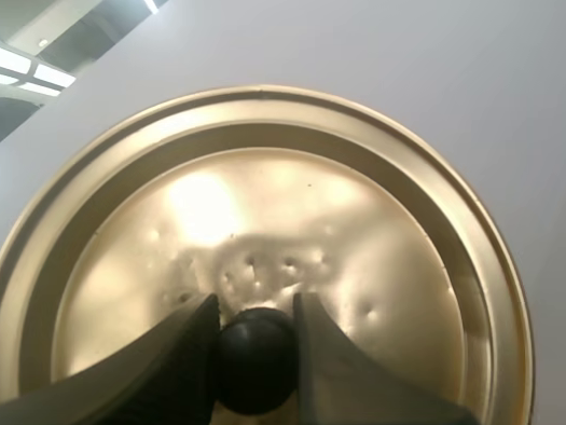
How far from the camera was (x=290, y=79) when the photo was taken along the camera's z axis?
0.43m

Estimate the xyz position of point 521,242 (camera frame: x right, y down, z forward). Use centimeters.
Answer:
(29.5, 3.7, 50.1)

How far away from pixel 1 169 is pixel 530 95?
0.57 meters

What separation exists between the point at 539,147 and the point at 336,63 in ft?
0.87

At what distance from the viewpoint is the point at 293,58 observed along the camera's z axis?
42.6 cm

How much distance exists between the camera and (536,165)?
48.4cm

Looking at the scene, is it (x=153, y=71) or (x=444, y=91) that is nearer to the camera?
(x=153, y=71)

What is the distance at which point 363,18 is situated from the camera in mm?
426

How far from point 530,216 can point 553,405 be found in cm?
27.9

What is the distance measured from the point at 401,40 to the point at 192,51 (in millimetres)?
216

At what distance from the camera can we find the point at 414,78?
44.5 cm

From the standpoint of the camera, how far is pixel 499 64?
0.45m

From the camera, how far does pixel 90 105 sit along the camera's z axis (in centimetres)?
41.5

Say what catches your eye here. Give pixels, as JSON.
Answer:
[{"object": "lid", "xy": [278, 205]}]

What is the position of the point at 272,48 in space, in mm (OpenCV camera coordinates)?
(-10, -165, 421)

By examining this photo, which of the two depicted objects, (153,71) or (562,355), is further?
(562,355)

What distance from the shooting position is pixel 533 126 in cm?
47.3

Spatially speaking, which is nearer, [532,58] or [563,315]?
[532,58]
